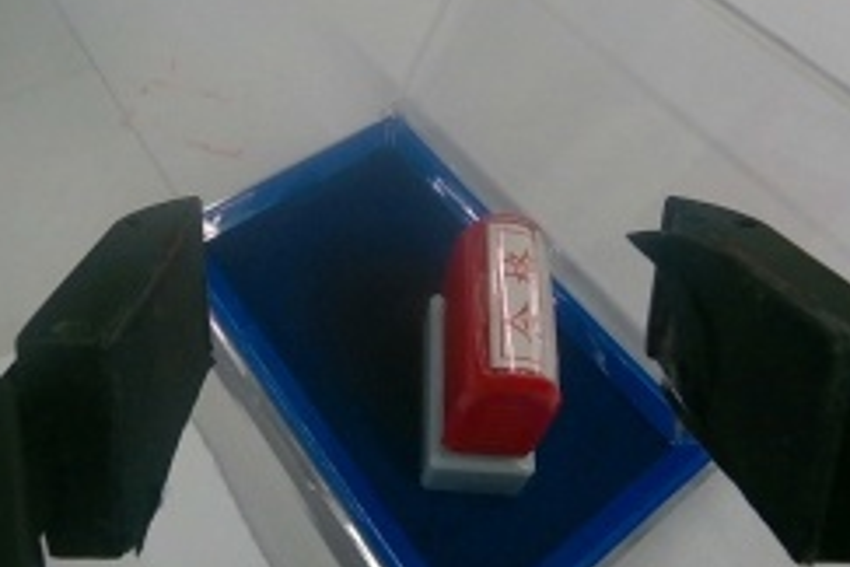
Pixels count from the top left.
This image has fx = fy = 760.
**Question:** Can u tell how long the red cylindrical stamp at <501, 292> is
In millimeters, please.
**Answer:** Approx. 50 millimeters

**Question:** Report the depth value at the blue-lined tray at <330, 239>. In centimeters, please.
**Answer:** Approx. 21.6 centimeters

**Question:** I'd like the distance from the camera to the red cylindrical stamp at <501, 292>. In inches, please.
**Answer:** Approx. 5.9 inches

